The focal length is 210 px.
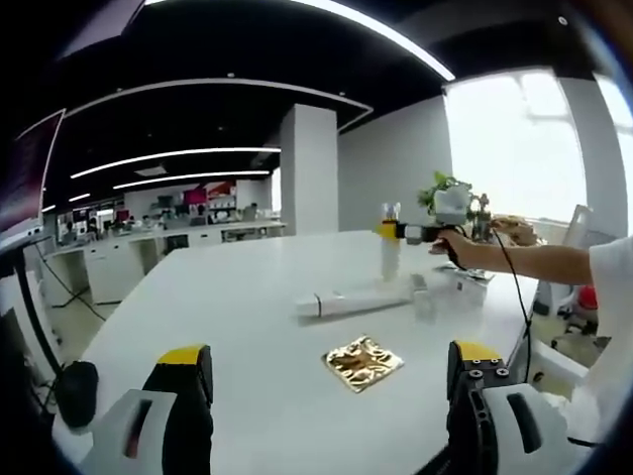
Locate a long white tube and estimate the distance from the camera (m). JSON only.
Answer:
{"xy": [361, 298], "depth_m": 0.311}

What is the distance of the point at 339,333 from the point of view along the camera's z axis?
255 mm

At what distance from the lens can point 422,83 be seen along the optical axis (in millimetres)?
2116

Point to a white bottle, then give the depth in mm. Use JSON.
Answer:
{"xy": [391, 260], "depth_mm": 431}

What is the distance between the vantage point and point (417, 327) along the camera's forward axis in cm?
24.9

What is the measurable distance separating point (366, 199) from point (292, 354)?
3703mm

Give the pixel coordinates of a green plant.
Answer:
(442, 185)

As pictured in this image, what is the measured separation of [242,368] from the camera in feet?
0.61

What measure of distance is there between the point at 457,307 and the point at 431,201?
0.91 meters

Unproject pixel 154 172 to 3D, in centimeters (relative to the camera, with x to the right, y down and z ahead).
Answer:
(-447.9, -185.0, 446.8)

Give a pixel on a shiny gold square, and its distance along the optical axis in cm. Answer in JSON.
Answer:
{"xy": [362, 362], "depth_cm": 19.0}

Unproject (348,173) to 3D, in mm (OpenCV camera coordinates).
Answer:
(638, -1280, 4127)

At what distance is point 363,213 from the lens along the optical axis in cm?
381.7

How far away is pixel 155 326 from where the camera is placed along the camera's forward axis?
0.24 metres

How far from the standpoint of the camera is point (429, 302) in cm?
31.1

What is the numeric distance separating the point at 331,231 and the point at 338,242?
229.2 cm

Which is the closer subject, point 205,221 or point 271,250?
point 271,250

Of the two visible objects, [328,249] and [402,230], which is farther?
[328,249]

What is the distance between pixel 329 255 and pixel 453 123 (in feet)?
8.41

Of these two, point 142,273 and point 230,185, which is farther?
point 230,185

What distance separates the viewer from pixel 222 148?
166.07 inches
